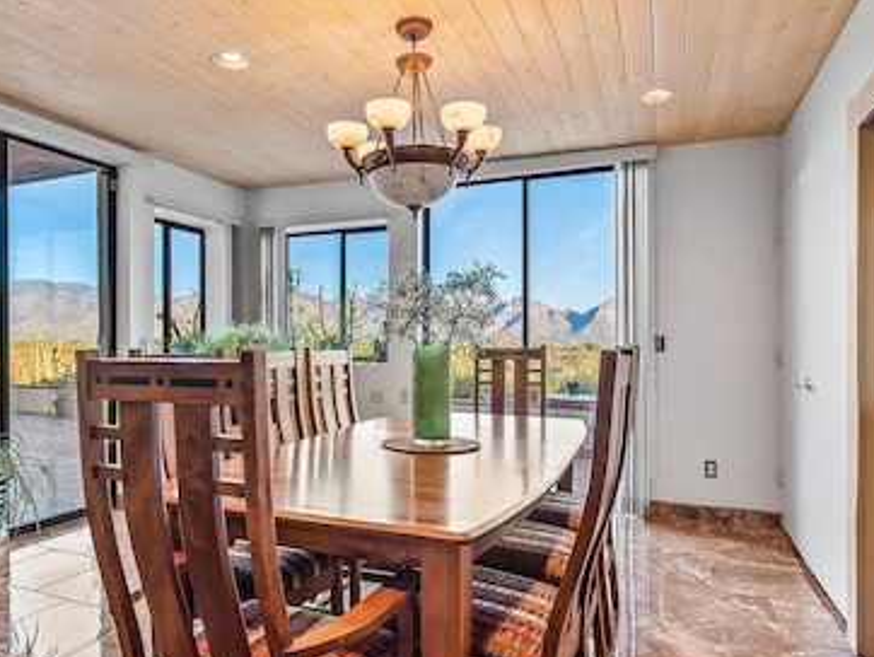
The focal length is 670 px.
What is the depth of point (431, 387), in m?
2.402
